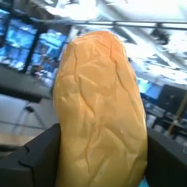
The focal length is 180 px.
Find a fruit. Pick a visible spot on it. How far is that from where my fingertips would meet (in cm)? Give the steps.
Where the fingertips would meet: at (102, 131), depth ~ 10.9 cm
Fruit: at (101, 110), depth ~ 8.9 cm
Forward = object depth - fingertip depth = 8.9 - 10.9 = -2.0 cm
Right of the fingertips ~ -0.3 cm
Down from the fingertips ~ -1.4 cm
Straight-line distance = sqrt(forward**2 + right**2 + down**2) = sqrt((-2.0)**2 + (-0.3)**2 + (-1.4)**2) = 2.5 cm
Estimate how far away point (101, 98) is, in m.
0.092
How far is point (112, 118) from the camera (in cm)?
8.7
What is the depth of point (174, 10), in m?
3.248
